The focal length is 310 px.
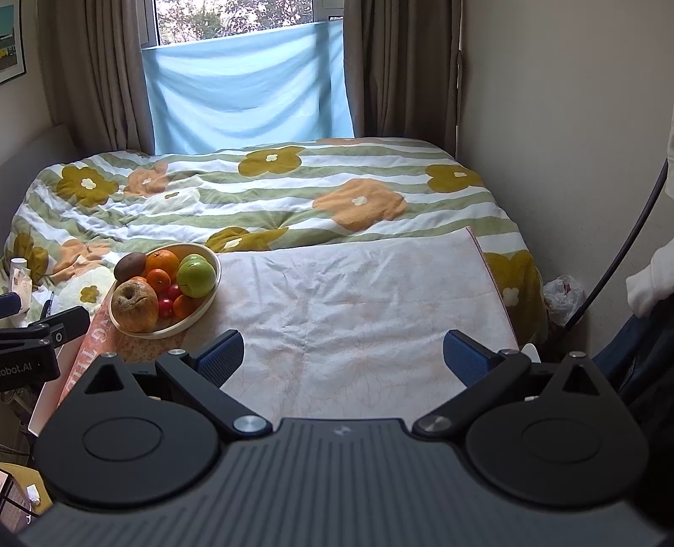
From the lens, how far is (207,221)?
95.4 cm

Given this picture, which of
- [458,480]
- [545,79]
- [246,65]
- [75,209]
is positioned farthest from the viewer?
[246,65]

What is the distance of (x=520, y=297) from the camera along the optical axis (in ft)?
2.201

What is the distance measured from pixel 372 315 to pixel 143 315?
0.307 meters

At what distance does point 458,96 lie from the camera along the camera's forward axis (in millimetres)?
1319

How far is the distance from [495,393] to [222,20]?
1805mm

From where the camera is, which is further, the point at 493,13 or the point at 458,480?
the point at 493,13

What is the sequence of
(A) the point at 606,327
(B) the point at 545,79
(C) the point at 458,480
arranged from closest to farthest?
1. (C) the point at 458,480
2. (A) the point at 606,327
3. (B) the point at 545,79

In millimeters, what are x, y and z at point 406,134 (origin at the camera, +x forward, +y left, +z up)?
(1518, -342, 642)

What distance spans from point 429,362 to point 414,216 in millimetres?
625

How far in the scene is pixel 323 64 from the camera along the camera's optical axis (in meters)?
1.408

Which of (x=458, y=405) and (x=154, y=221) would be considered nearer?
(x=458, y=405)

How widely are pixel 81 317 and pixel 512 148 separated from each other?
1273mm

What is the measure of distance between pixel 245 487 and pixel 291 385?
0.326 meters

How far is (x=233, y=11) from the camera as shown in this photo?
1.163 metres

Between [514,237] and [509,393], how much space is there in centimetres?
82.5

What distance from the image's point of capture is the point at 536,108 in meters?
0.809

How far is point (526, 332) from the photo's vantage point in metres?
0.677

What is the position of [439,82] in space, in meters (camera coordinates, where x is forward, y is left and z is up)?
(1.331, -0.495, 0.875)

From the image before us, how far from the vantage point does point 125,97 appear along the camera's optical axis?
1.205 m

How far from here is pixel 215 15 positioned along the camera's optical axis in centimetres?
115.8

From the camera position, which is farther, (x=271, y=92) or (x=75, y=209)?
(x=271, y=92)

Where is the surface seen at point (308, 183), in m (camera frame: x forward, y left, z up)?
(1.089, 0.114, 0.265)
